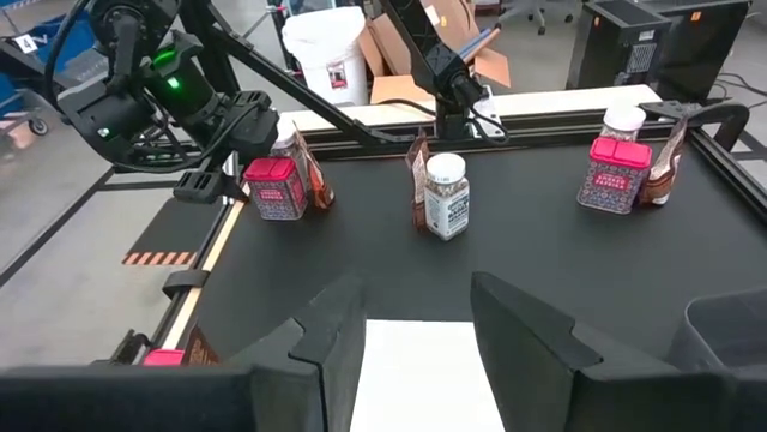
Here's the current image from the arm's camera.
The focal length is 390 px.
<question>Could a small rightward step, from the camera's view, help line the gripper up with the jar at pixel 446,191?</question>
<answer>yes</answer>
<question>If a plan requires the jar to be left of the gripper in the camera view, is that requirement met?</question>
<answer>no</answer>
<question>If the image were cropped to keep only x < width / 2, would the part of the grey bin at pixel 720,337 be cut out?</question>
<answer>yes</answer>
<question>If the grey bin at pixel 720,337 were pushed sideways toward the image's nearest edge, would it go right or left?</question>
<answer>right</answer>
